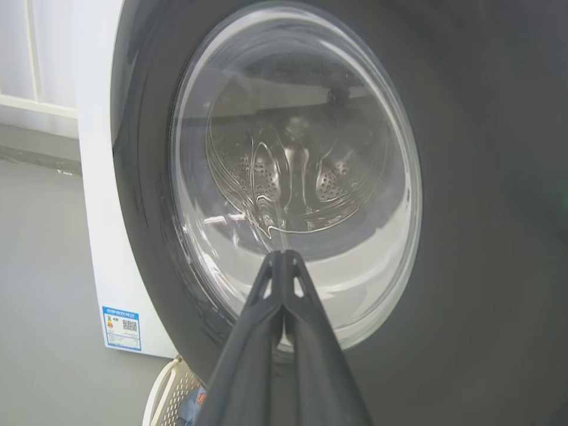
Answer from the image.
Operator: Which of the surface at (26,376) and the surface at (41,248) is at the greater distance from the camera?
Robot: The surface at (41,248).
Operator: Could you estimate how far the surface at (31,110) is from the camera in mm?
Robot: About 1324 mm.
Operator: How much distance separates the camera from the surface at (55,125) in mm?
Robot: About 1348 mm.
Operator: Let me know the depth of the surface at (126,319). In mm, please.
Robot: About 528 mm.
